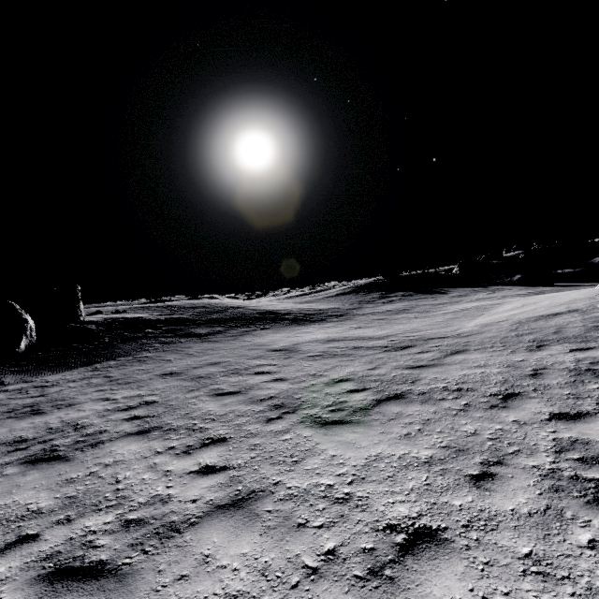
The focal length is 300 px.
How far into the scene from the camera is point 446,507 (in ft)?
10.9

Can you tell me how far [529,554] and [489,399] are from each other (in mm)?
3653

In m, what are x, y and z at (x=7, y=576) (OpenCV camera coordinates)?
(-3.17, 3.01, 3.26)

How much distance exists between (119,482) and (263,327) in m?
16.1

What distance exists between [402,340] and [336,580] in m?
11.2

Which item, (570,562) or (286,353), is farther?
(286,353)

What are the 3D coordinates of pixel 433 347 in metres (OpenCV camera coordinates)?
(4.95, 1.78, 11.05)

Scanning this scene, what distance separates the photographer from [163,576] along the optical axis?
2977mm

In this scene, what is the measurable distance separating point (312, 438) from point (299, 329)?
1339cm

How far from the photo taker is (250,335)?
1852 cm

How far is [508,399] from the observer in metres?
5.71

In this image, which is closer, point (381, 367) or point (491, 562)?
point (491, 562)

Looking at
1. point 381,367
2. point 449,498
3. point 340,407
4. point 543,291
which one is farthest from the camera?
point 543,291

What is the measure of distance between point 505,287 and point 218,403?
3295cm

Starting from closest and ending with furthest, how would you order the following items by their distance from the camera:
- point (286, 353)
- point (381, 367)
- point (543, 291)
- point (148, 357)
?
point (381, 367), point (286, 353), point (148, 357), point (543, 291)

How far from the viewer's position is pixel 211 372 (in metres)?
11.5

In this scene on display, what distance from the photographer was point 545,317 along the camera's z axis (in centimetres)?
1151

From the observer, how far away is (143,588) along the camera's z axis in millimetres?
2869

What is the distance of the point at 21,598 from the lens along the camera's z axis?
2.95 meters

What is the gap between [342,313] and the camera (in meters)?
24.4

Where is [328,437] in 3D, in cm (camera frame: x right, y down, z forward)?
(52, 250, 543)

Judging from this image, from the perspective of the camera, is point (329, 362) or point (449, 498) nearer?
point (449, 498)

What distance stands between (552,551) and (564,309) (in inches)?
503
